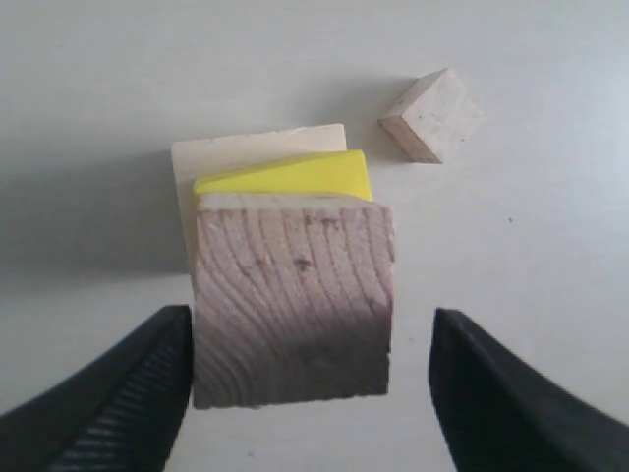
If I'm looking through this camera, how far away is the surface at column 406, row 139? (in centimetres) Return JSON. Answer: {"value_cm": 29.4}
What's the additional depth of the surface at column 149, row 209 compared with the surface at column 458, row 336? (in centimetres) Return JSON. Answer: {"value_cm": 18.8}
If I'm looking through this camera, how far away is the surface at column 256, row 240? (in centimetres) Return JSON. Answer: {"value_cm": 10.3}
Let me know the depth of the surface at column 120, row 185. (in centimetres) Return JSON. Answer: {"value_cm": 28.4}
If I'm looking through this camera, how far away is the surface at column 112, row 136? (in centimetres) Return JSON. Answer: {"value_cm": 28.0}
